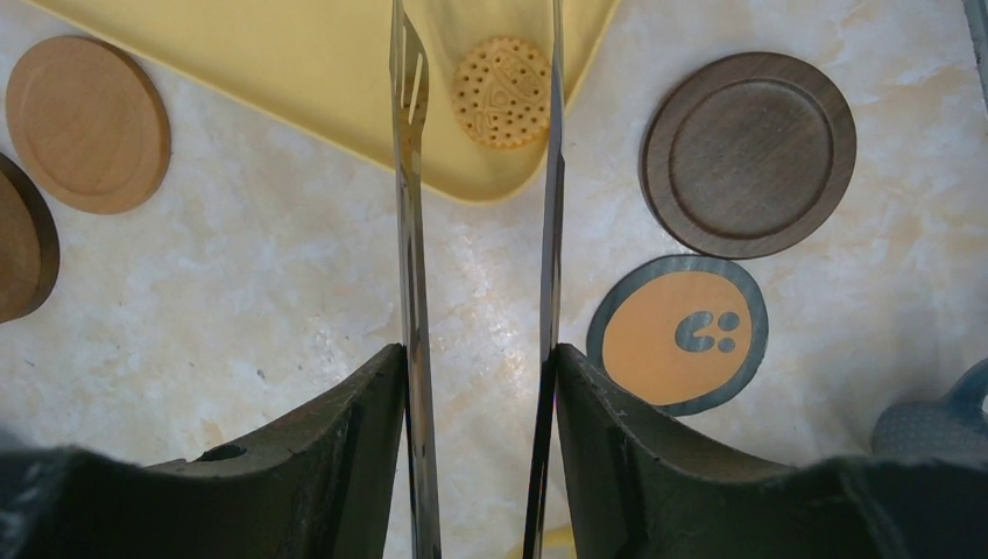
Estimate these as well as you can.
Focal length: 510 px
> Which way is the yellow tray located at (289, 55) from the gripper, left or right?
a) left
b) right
a)
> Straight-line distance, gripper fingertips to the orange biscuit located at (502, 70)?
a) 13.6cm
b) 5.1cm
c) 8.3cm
a)
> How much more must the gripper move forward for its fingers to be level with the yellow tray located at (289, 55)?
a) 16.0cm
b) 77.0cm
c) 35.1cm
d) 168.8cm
a)
